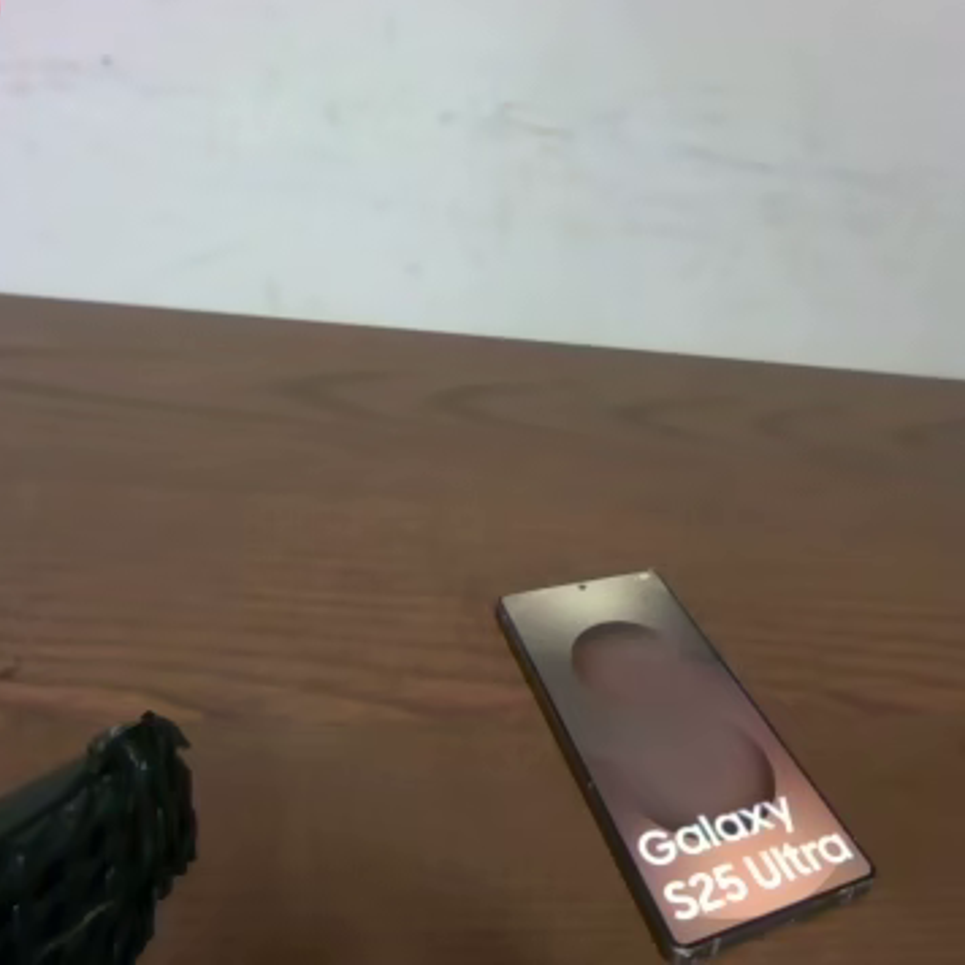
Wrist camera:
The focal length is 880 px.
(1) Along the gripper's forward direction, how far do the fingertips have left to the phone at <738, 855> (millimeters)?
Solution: 126 mm
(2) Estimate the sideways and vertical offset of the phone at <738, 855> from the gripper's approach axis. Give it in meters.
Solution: 0.045 m to the right and 0.157 m down
